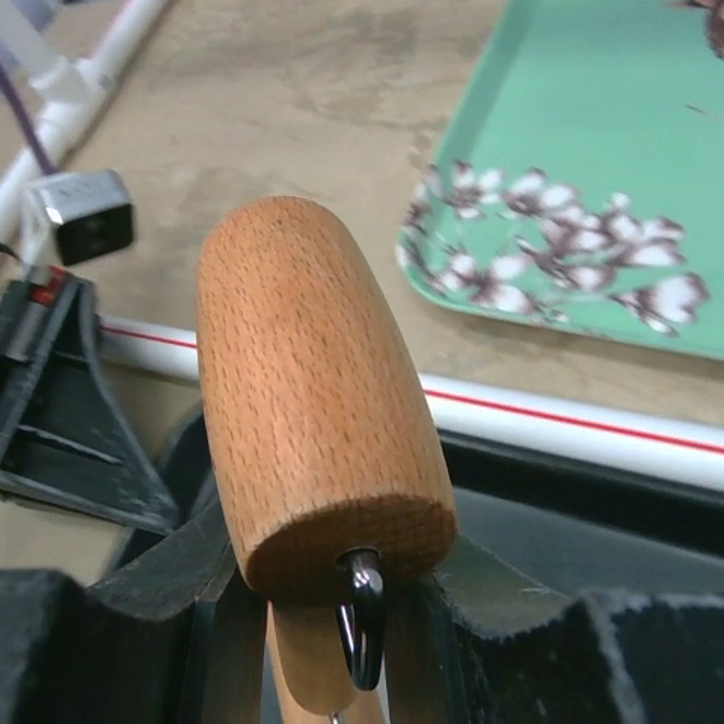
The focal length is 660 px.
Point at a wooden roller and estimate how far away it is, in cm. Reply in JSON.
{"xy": [334, 486], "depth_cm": 7.5}
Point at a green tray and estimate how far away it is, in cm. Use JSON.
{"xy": [596, 225], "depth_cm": 29.4}
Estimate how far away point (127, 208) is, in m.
0.324
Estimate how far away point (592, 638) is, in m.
0.035
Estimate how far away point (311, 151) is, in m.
0.404
